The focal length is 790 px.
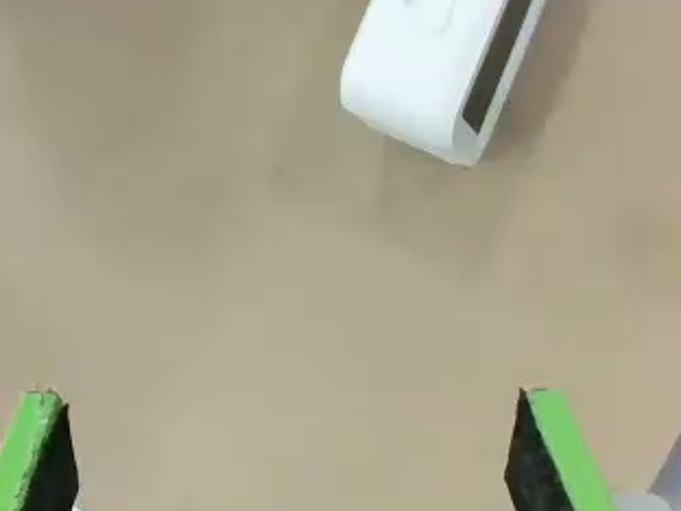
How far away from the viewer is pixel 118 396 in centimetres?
38.7

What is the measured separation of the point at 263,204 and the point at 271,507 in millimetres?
143

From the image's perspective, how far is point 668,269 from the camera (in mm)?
314

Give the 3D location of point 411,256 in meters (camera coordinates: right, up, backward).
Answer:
(0.031, -0.001, -0.346)

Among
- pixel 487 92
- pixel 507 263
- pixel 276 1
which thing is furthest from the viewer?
pixel 276 1

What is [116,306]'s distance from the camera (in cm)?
39.0

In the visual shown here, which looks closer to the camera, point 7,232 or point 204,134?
point 204,134

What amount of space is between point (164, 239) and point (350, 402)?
0.121 metres

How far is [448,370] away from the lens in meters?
0.339

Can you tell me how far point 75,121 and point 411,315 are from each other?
0.207 metres

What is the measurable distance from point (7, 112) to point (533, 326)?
0.306 metres

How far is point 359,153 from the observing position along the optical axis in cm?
35.6

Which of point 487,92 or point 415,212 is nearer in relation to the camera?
point 487,92

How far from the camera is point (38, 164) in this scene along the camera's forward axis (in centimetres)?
41.0

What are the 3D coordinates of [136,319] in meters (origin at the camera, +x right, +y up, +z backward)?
(-0.101, -0.033, -0.386)

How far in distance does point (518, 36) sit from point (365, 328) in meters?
0.142

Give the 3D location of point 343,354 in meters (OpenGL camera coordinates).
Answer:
(0.002, -0.044, -0.353)

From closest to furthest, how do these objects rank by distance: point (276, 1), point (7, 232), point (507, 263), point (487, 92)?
point (487, 92) → point (507, 263) → point (276, 1) → point (7, 232)

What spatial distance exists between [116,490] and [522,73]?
0.930 ft

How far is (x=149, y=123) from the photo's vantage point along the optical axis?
15.32 inches

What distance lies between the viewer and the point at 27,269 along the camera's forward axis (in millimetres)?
408

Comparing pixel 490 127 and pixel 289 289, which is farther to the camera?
pixel 289 289

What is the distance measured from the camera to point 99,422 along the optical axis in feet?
1.281
